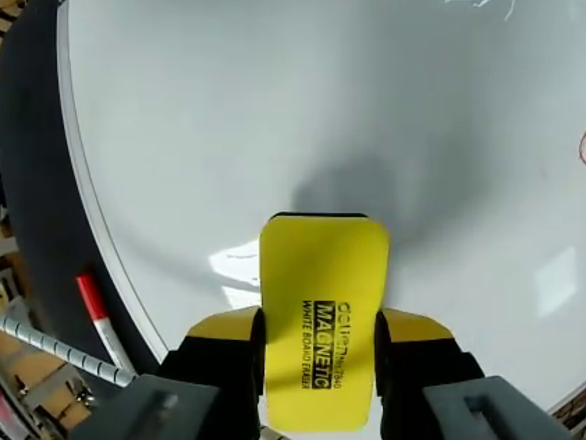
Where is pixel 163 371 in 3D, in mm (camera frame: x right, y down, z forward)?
(-35, 41, 66)

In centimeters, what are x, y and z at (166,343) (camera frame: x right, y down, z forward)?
(-9.4, 9.2, 18.9)

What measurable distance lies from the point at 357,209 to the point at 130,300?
171mm

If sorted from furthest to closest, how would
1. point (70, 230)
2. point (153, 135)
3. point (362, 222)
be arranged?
1. point (70, 230)
2. point (153, 135)
3. point (362, 222)

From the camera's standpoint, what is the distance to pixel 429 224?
14.9cm

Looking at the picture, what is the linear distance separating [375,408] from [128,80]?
0.930ft

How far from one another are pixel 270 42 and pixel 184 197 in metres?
0.102

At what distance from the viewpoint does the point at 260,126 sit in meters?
0.151

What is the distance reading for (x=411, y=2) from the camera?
126 millimetres

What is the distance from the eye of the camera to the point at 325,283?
0.323 feet

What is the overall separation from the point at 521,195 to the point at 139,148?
23.9 cm

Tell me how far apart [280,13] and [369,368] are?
18.3cm

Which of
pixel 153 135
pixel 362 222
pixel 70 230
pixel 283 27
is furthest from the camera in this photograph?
pixel 70 230

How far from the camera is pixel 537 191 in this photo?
0.445ft

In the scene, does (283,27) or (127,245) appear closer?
(283,27)

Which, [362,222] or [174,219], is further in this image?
[174,219]

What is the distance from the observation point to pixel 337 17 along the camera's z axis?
13.4 centimetres

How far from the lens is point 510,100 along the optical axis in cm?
12.8

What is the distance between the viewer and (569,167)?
5.06 inches

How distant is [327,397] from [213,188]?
0.121 m

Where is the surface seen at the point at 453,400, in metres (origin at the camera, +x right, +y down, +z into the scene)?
(0.034, 0.042, 0.050)

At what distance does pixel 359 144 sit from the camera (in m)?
0.146

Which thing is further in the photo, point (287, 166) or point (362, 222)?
point (287, 166)
